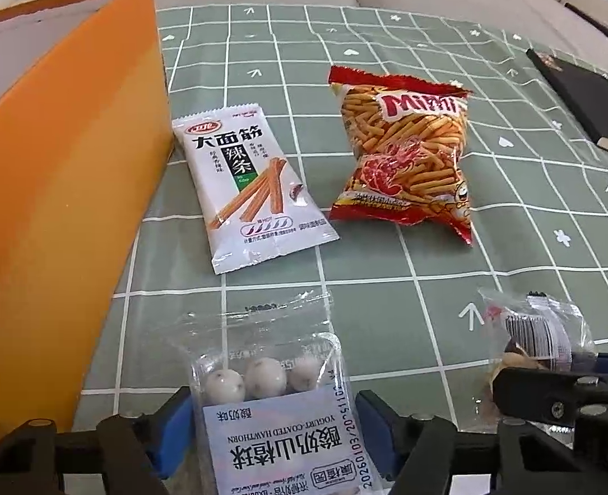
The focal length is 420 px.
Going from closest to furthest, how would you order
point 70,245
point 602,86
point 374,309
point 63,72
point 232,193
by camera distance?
point 63,72, point 70,245, point 374,309, point 232,193, point 602,86

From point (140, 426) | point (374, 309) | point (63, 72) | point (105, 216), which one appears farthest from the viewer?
point (374, 309)

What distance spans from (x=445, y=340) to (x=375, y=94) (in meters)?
0.127

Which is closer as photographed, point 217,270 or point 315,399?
point 315,399

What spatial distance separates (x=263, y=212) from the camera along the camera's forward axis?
0.212 meters

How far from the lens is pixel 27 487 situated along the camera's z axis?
2.11 inches

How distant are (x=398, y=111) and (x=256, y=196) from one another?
85 mm

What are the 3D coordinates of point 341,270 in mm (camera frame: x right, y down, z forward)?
(18, 11, 204)

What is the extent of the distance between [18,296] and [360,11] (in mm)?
524

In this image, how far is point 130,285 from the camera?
189 mm

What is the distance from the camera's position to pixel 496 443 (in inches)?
3.19

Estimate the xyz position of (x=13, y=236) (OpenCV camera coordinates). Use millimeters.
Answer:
(-87, -6, 104)

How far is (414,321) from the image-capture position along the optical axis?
7.41 inches

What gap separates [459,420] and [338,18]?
1.522ft

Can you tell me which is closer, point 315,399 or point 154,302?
point 315,399

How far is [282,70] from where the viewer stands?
34.2 cm

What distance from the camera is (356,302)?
193 millimetres

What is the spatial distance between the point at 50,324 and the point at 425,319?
0.525 ft

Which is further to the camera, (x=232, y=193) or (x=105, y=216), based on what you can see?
(x=232, y=193)

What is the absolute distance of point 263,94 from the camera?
0.311 metres

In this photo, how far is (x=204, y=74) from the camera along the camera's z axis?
332 millimetres

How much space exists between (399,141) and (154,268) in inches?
5.44

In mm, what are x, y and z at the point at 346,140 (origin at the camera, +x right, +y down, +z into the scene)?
(28, -72, 274)
